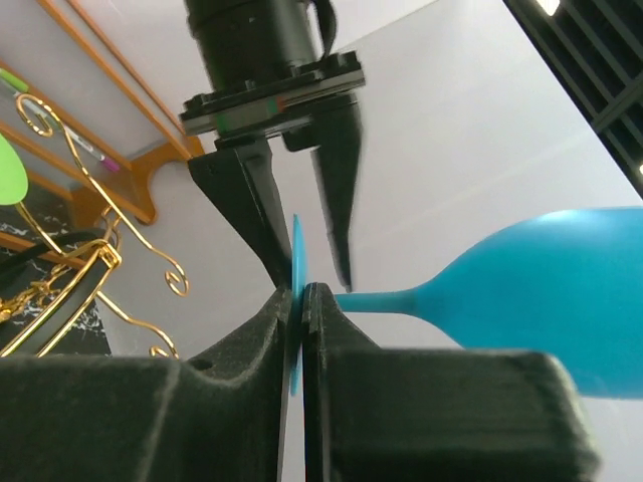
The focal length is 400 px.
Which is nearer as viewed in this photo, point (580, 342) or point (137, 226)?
point (580, 342)

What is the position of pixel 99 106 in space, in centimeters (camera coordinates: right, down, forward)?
(-37.9, -23.5, 66.7)

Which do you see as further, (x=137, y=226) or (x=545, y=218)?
(x=137, y=226)

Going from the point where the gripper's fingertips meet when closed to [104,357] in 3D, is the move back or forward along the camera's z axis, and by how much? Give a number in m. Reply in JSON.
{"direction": "back", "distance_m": 0.116}

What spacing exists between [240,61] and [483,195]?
2.114 feet

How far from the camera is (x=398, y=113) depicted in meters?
0.780

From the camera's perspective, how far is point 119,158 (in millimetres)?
765

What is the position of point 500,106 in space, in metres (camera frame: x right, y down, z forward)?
(0.347, -0.267, 0.761)

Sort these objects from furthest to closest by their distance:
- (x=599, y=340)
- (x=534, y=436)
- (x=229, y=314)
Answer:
(x=229, y=314), (x=599, y=340), (x=534, y=436)

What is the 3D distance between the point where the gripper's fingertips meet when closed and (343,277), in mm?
40

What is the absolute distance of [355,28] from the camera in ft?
2.665

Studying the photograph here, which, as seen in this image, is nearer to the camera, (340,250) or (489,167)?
(340,250)

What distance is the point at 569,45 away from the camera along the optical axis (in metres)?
2.384

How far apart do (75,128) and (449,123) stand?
668 mm

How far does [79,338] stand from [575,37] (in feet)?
9.784

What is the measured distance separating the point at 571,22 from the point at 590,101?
51.4 centimetres

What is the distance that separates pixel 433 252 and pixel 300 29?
58.2cm

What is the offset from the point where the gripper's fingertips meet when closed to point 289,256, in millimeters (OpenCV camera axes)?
(-7, -11, 40)

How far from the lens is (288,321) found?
103mm

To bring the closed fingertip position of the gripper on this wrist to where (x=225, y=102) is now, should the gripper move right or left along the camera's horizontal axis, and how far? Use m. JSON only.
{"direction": "left", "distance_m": 0.033}

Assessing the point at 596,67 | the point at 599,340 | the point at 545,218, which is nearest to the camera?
the point at 599,340

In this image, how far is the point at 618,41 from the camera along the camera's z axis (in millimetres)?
2206

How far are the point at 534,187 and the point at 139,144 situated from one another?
0.764 m

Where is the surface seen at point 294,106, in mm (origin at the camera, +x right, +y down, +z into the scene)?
(-11, -58, 166)

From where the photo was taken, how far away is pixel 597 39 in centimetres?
225.8

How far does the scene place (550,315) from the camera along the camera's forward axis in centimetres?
15.3

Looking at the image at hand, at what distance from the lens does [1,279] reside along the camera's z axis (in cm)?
51.6
